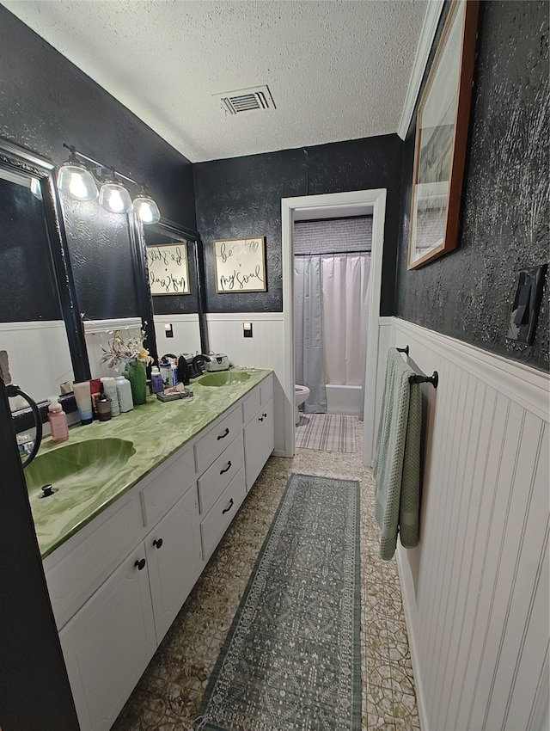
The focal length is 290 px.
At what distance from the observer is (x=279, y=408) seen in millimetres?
2607

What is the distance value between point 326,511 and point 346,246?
2.90m

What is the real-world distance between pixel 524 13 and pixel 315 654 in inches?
75.6

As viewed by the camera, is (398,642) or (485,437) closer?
(485,437)

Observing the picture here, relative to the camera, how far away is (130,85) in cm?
149

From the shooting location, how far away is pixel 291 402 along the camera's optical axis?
2584 mm

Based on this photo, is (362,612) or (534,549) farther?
(362,612)

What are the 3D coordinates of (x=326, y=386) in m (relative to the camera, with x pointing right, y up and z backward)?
(0.66, -0.27, -3.73)

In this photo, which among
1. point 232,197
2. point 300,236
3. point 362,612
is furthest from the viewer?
point 300,236

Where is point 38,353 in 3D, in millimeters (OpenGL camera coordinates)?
(-1023, 54, -1244)

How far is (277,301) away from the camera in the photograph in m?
2.44

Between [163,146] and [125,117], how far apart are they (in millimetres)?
378

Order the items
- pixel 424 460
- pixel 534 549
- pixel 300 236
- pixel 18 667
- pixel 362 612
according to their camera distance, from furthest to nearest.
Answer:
pixel 300 236 → pixel 362 612 → pixel 424 460 → pixel 18 667 → pixel 534 549

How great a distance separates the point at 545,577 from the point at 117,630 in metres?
1.13

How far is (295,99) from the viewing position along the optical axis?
162 cm

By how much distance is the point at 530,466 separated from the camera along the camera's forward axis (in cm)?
43

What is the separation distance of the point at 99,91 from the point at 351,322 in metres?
2.94

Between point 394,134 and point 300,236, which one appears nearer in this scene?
point 394,134

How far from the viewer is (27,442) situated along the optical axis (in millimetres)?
1085

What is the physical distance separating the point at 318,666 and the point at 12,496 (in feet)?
4.30

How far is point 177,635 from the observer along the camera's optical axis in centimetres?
124

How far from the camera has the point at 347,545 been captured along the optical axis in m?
1.69

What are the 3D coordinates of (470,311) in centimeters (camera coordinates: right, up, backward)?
(48, 13, -70)
